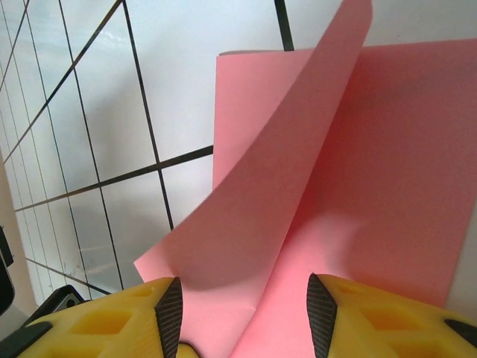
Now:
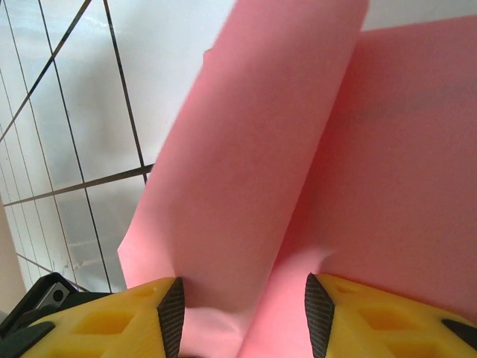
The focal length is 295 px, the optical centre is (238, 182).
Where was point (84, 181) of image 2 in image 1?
[100, 181]
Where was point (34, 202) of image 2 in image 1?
[47, 205]
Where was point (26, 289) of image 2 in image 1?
[35, 293]
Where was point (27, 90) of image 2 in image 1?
[45, 97]
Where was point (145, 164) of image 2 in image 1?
[161, 160]
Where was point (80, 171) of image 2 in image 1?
[96, 172]
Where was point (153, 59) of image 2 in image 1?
[170, 67]
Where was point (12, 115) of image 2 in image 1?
[29, 121]
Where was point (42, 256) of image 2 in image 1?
[53, 259]
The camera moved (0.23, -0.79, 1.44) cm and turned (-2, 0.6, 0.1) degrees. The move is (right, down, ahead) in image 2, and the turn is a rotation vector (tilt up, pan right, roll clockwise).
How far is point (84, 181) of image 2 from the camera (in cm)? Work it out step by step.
Match in image 1: (100, 181)
Lens distortion: small
With the camera's turn undone = (100, 181) rotated by (2, -0.6, -0.1) degrees = (96, 171)
Disparity in x = 96 - 84 = 12 px
Pixels from centre = 96 - 238 = -142 px
Depth = (focal length * move right - pixels from centre * move ahead) / disparity = (295 * 0.23 - (-142) * 1.44) / 12 = (67.85 - (-204.48)) / 12 = 272.33 / 12 = 22.7 cm
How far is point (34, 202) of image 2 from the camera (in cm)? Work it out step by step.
Match in image 1: (47, 205)
Lens distortion: small
With the camera's turn undone = (47, 205) rotated by (2, -0.6, -0.1) degrees = (43, 195)
Disparity in x = 43 - 34 = 9 px, too small to triangulate
Depth ~ 37.2 cm
